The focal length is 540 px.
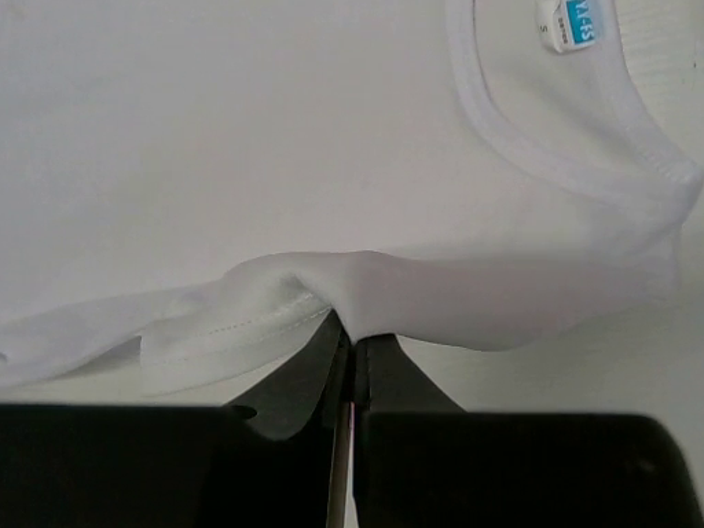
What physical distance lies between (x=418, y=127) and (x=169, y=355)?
0.654 feet

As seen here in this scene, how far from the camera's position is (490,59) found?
10.25 inches

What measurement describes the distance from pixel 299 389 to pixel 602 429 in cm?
6.0

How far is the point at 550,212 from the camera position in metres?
0.262

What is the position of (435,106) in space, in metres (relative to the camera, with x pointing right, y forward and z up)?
(0.043, 0.272, 0.080)

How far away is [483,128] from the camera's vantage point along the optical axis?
0.266 m

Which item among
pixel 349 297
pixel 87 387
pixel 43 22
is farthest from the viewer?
pixel 87 387

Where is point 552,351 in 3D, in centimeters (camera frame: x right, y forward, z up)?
(10.3, 27.3, -4.5)

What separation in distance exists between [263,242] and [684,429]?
0.242 meters

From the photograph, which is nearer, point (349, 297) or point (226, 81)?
point (349, 297)

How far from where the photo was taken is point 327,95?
0.288m

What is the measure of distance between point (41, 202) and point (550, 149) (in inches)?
12.32

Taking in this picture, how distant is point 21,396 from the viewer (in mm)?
377

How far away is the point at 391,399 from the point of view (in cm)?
8.2

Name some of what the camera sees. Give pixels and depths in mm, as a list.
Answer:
- collar (549,158): 259 mm

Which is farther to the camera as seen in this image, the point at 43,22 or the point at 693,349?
the point at 43,22

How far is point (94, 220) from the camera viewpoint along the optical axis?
1.131 ft

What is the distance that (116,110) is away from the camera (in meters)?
0.327
